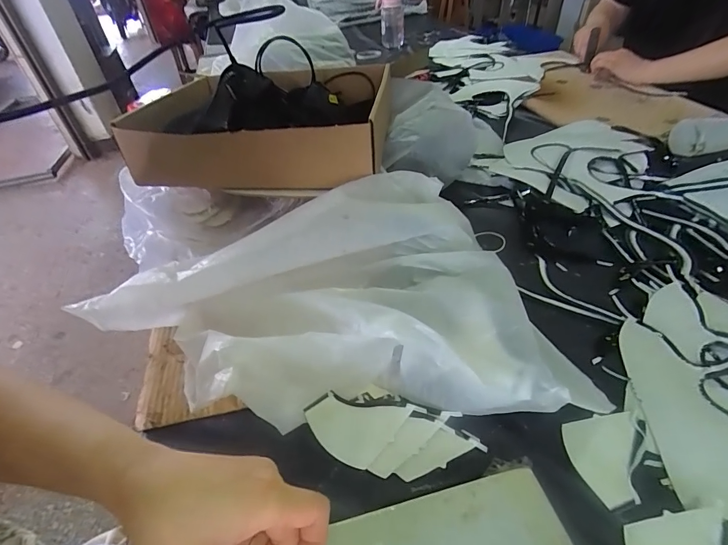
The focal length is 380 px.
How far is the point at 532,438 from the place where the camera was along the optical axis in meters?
0.329

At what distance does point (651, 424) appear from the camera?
1.091ft

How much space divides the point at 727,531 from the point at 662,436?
73 millimetres

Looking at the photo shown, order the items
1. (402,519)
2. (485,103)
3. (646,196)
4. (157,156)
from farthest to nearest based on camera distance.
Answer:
(485,103), (646,196), (157,156), (402,519)

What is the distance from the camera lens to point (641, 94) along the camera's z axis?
0.859 m

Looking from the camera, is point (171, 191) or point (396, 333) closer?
point (396, 333)

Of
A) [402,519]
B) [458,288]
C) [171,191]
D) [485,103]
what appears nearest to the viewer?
[402,519]

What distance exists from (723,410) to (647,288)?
0.472ft

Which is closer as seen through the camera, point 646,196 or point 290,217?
point 290,217

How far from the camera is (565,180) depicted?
59.9cm

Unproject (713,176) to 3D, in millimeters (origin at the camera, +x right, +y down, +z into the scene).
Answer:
(546, -150, 588)

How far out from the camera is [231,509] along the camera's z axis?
0.215m

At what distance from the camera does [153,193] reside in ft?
1.706

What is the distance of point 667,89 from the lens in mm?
855

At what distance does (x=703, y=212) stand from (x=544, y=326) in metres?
0.338

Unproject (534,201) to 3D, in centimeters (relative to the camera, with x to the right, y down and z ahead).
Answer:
(25.9, -10.8, 57.3)

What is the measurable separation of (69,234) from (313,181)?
190.1 cm

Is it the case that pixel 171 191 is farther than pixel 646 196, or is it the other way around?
pixel 646 196

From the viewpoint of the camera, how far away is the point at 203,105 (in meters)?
0.595

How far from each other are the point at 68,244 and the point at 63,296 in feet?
1.005

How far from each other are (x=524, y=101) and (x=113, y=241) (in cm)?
179.4

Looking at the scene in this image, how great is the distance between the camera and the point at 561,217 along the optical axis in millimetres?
555

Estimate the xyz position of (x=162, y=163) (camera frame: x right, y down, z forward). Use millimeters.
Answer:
(-252, -136, 472)
